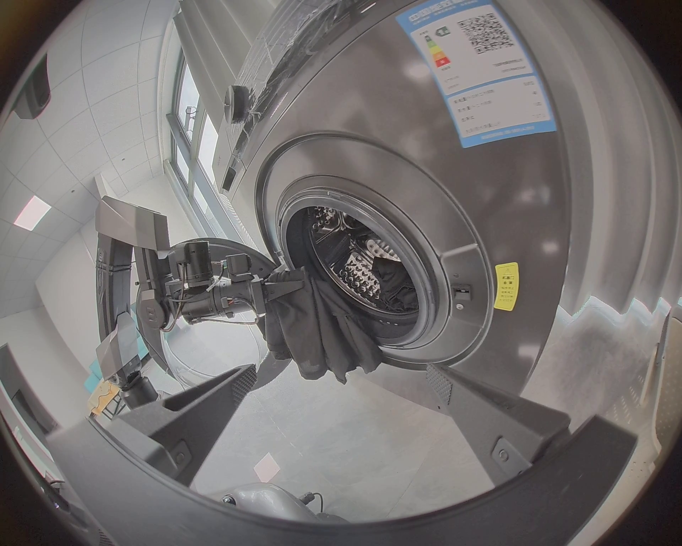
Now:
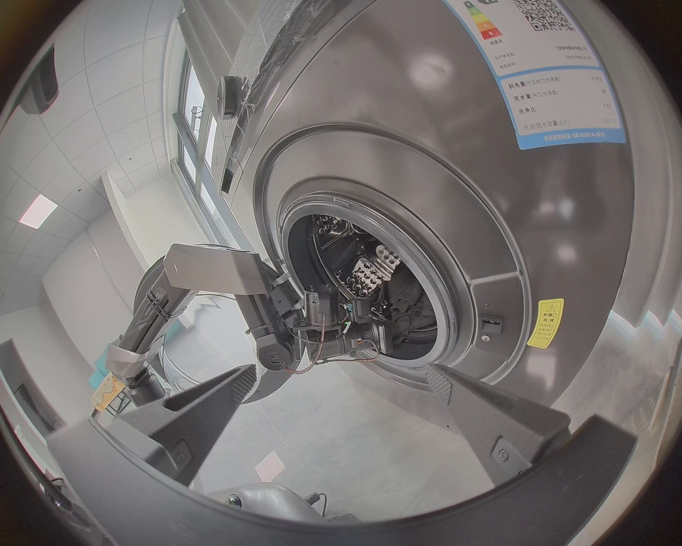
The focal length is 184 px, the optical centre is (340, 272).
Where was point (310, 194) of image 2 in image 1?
[307, 189]
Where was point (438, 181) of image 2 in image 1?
[407, 175]
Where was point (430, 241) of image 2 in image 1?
[405, 224]
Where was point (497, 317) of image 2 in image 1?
[465, 285]
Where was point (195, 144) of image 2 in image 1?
[188, 144]
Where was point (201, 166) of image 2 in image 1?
[194, 166]
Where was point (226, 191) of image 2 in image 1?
[227, 189]
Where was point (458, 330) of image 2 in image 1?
[436, 301]
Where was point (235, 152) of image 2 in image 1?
[239, 153]
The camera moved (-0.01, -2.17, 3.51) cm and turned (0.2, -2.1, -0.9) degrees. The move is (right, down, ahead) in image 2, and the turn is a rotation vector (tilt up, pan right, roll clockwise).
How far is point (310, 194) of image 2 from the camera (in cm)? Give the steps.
In image 1: (307, 189)
Lens distortion: small
Corrected for the turn = (307, 189) rotated by (-0.2, 2.1, 0.9) degrees = (315, 190)
Shift in x = 315 − 310 = 5 px, too small to triangulate
Estimated depth ≈ 19.8 cm
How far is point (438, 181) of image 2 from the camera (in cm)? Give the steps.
In image 1: (407, 175)
Lens distortion: too large to triangulate
Estimated depth ≈ 10.1 cm
